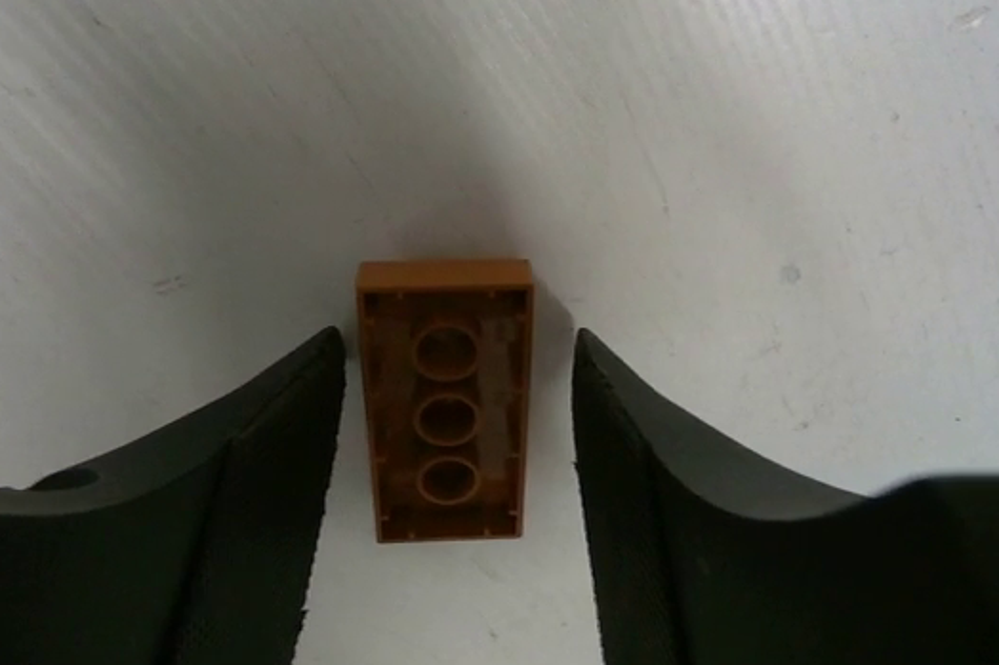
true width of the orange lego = 0.031 m
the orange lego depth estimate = 0.136 m
